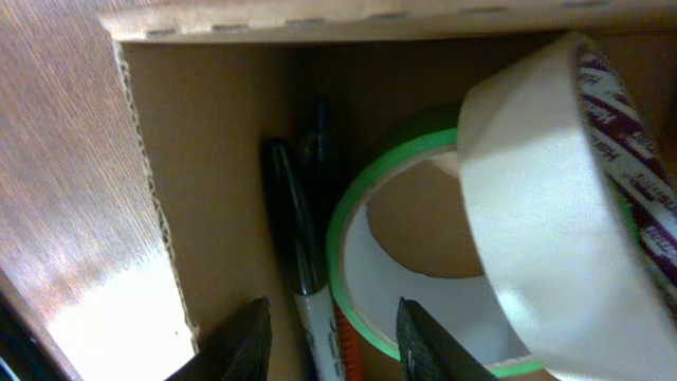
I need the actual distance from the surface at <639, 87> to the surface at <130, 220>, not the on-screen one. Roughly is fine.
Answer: 25 cm
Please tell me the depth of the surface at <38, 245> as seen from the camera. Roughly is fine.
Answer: 22 cm
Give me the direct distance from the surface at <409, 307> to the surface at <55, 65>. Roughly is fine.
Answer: 20 cm
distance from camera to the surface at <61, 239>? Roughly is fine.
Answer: 21 cm
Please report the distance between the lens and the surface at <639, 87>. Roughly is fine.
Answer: 13 cm
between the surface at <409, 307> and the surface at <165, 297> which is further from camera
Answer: the surface at <165, 297>
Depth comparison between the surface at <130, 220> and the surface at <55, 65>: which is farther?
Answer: the surface at <130, 220>
